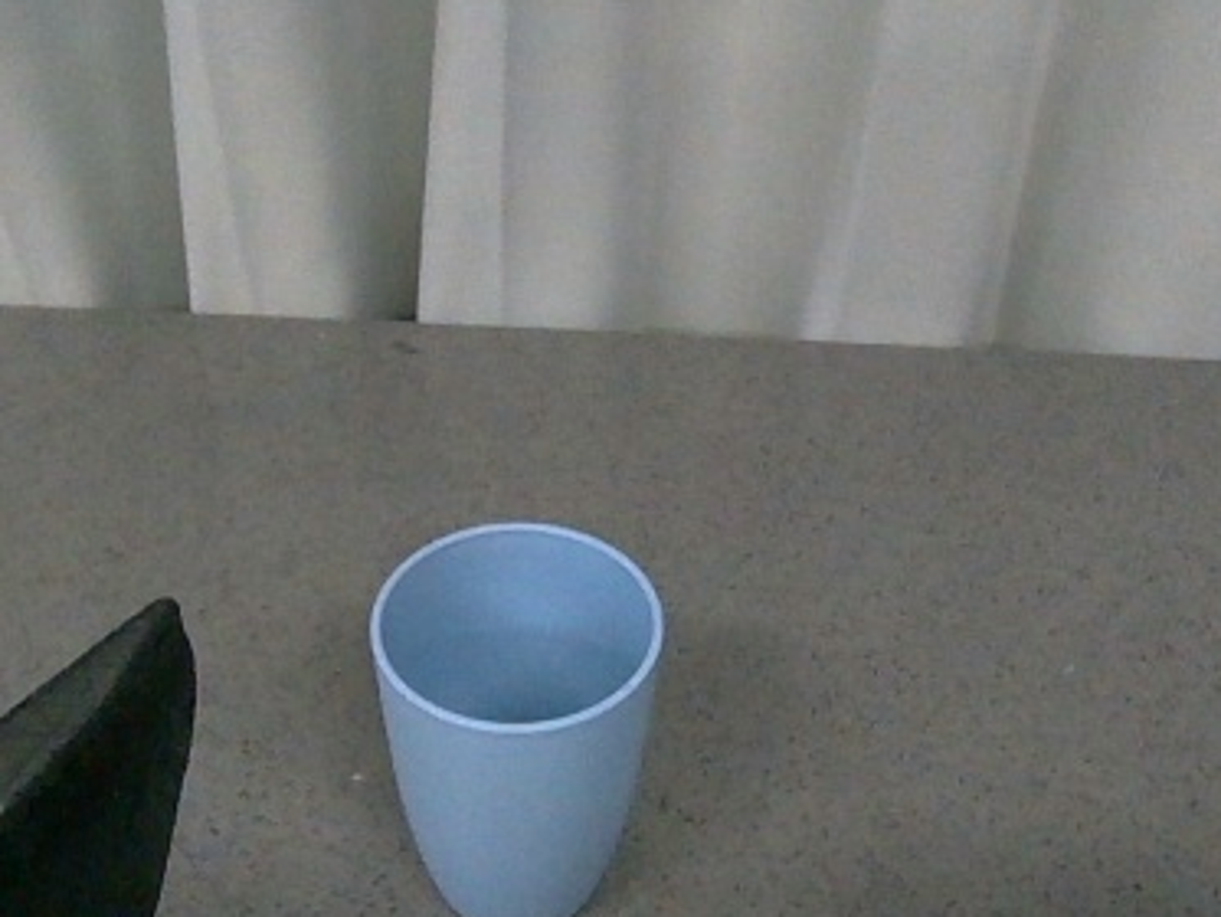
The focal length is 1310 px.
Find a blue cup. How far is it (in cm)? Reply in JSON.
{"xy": [512, 630], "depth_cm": 40.1}
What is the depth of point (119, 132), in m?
0.686
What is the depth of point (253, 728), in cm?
45.2
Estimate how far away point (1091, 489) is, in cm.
59.0
